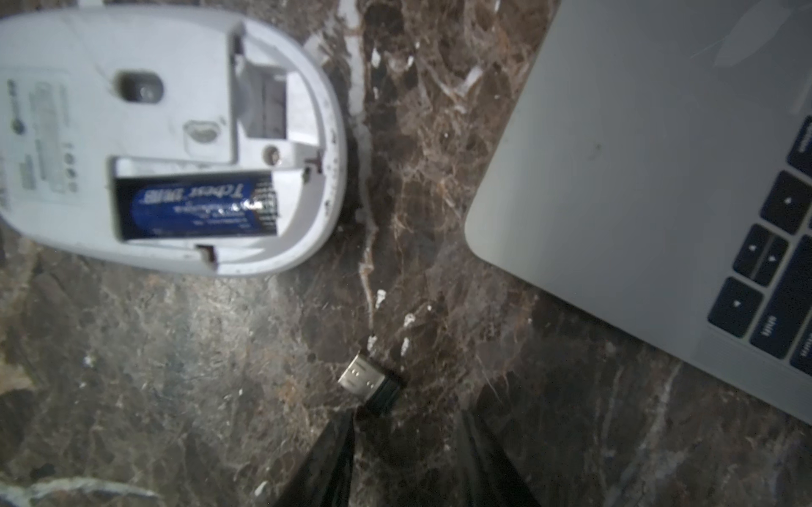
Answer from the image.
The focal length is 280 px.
In the gripper's camera frame: up or down to point at the silver laptop? Tell me briefly. Answer: Direction: up.
my fingertips and the white wireless mouse, less than 5.9 cm apart? Reply YES or NO. Answer: NO
how far ahead of the gripper tips is the silver laptop along its axis
In centimetres, please. Tell me briefly. Answer: The silver laptop: 3.4 cm.
